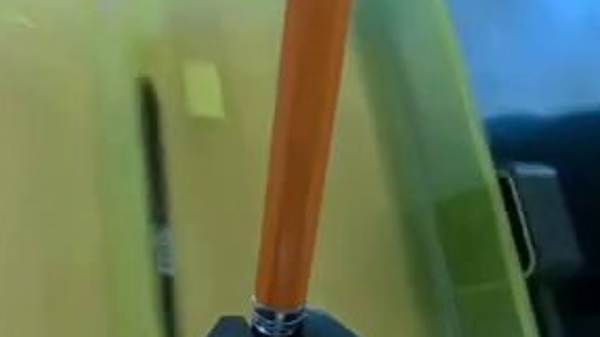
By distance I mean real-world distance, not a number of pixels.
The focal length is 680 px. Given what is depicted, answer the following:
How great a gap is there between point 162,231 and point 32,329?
56 millimetres

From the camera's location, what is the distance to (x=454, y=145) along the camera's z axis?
290mm

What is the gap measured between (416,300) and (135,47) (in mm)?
147

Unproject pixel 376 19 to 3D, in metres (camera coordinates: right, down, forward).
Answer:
(0.030, -0.062, 0.302)

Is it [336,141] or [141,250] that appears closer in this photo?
[141,250]

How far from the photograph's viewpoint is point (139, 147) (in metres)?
0.244

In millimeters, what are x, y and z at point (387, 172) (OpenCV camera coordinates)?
(34, 2, 289)

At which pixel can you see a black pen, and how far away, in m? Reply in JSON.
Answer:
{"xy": [158, 220], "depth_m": 0.236}

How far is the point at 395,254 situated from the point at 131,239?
10.7cm

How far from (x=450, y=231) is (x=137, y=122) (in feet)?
0.437

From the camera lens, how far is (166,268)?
23.0 centimetres

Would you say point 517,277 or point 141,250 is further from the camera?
point 517,277

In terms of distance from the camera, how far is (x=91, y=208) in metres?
0.228

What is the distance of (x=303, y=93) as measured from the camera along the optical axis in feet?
0.301

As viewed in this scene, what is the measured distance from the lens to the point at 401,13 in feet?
0.966

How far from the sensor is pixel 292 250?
0.317ft

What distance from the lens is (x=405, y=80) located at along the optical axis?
0.977ft
